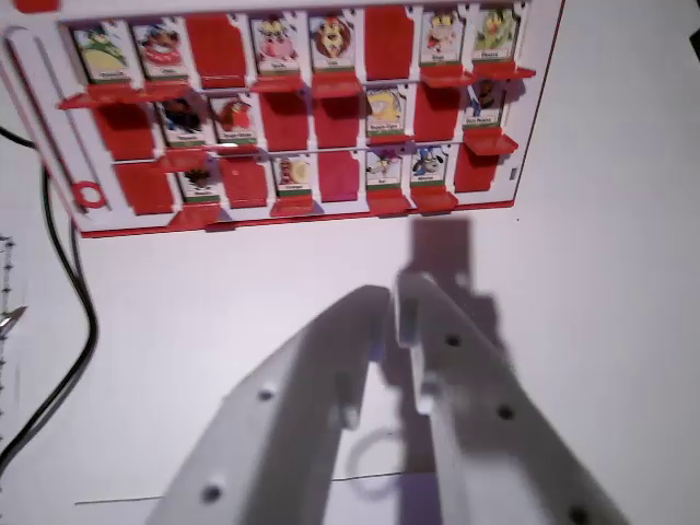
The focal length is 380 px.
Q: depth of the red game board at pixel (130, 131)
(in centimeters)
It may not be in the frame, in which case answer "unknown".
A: It's roughly 22.7cm from the lens.
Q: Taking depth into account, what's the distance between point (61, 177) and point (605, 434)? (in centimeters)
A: They're about 39.5cm apart.
